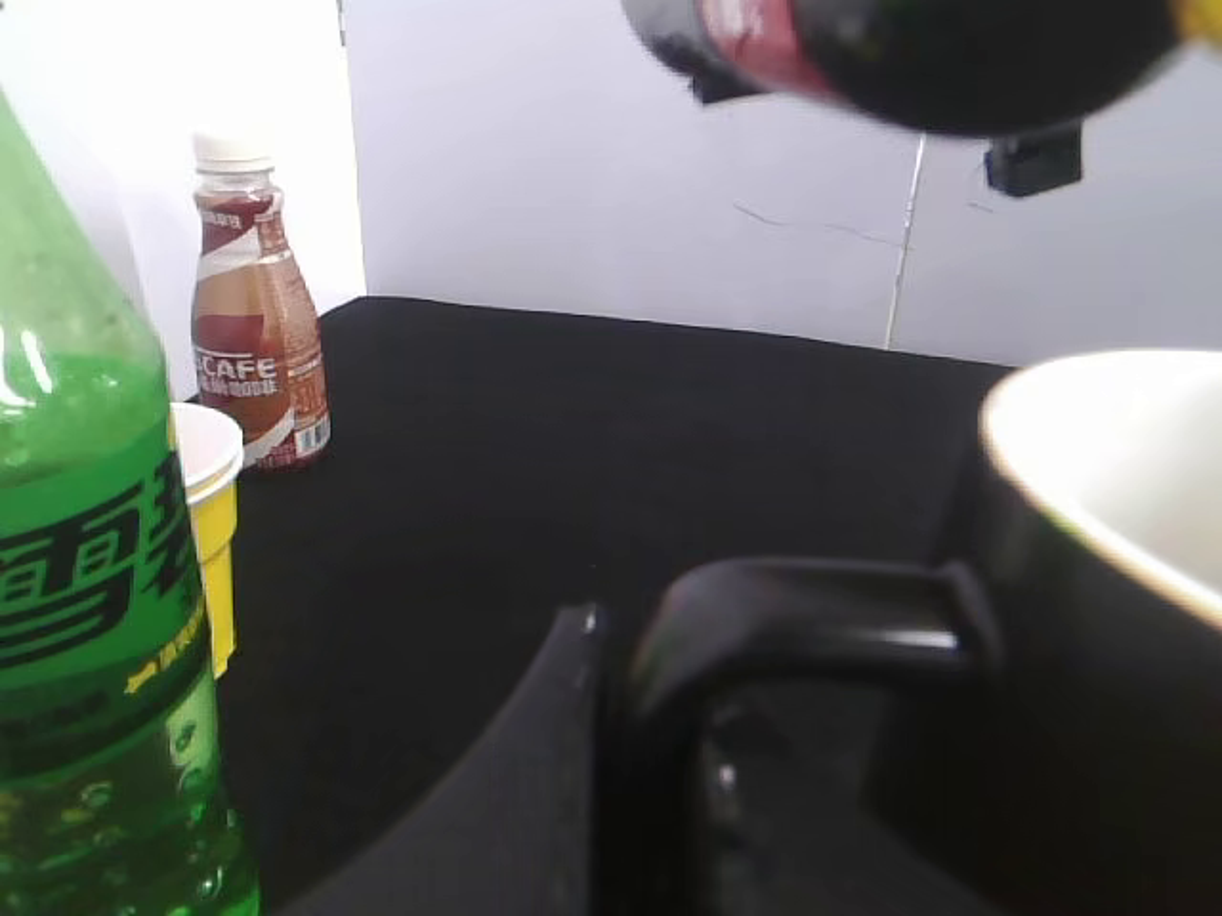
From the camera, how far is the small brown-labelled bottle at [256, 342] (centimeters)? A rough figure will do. 44 centimeters.
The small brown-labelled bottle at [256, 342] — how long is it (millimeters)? 153 millimeters, roughly.
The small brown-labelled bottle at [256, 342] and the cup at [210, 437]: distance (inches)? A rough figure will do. My estimate is 5 inches.
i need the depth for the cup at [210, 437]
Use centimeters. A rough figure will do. The cup at [210, 437] sits about 32 centimeters away.
